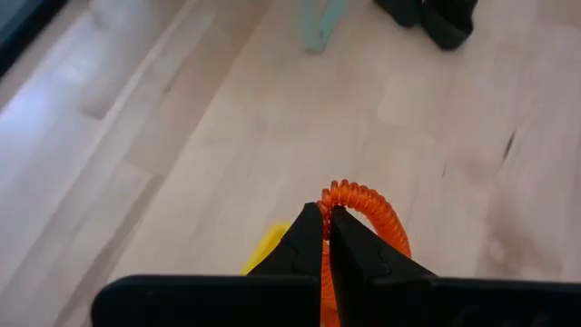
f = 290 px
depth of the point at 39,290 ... 21.6 cm
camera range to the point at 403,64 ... 26.9 cm
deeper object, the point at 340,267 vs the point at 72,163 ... the point at 72,163
